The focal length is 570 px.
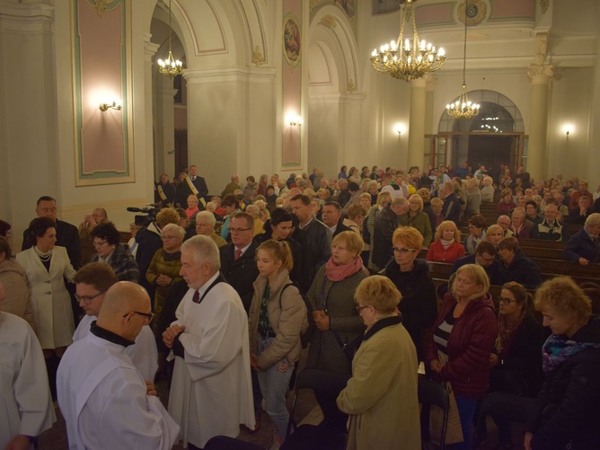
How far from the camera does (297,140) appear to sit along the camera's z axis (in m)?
16.5

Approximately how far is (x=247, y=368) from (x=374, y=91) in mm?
19426

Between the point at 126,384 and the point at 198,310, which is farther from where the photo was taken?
the point at 198,310

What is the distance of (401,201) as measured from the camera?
711 cm

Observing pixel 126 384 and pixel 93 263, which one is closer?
pixel 126 384

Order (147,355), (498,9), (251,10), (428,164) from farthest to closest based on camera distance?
(428,164)
(498,9)
(251,10)
(147,355)

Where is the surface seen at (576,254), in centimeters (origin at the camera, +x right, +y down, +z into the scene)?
(324, 35, 668)

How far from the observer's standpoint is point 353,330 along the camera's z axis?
3979 millimetres

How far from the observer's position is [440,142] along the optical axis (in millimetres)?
23650

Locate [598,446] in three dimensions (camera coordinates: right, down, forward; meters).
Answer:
(1.53, 1.14, 2.92)

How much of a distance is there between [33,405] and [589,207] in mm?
10088

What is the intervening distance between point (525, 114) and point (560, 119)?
137cm

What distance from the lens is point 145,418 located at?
7.65ft

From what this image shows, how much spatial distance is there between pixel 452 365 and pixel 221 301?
63.5 inches

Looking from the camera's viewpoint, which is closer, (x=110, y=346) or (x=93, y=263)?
(x=110, y=346)

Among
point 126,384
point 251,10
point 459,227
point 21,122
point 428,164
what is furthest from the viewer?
point 428,164

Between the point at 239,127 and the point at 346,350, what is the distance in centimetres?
1102

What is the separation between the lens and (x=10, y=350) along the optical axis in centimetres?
281

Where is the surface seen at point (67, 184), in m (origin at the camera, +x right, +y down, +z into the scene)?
(-3.67, -0.64, 8.99)

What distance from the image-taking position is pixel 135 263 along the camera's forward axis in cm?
465

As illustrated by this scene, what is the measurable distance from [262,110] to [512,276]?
35.0ft

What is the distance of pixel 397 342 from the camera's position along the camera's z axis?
3.02 m

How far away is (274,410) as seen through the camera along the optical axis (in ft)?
13.3
